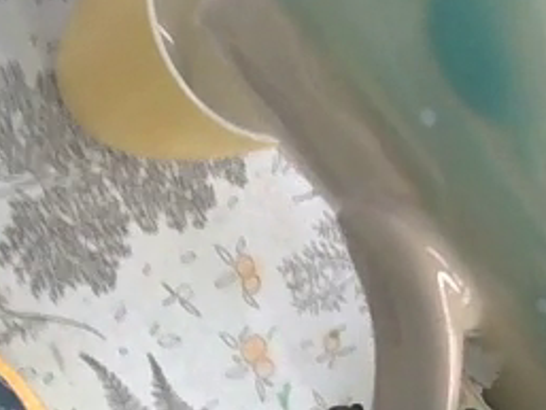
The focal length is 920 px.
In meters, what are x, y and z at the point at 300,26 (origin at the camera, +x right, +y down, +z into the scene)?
(0.004, -0.020, 0.109)

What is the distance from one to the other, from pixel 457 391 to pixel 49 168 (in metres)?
0.277

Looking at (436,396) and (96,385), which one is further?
(96,385)

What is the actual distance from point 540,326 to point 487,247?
1.4 centimetres

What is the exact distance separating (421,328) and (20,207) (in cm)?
26.9

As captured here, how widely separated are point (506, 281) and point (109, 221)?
278 millimetres

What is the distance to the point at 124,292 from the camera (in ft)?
1.235

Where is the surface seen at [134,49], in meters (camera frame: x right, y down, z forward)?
(-0.040, -0.046, 0.293)

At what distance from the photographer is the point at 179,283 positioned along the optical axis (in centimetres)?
39.0

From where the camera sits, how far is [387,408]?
0.113 metres

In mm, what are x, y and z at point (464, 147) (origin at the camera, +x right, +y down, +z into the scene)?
(23, -7, 110)

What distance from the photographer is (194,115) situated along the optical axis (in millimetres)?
290

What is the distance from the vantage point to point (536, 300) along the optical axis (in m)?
0.116

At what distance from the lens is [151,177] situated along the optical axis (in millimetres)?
389

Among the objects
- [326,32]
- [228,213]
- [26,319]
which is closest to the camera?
[326,32]

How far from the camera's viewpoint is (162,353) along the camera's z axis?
383mm

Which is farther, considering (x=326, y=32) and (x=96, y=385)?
(x=96, y=385)

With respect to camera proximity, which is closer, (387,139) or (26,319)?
(387,139)

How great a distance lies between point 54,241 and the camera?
1.192 feet

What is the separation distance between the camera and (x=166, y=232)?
389mm

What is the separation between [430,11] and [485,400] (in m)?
0.056

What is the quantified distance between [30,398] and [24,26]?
0.141 meters

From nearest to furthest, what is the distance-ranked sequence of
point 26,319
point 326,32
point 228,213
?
point 326,32 < point 26,319 < point 228,213
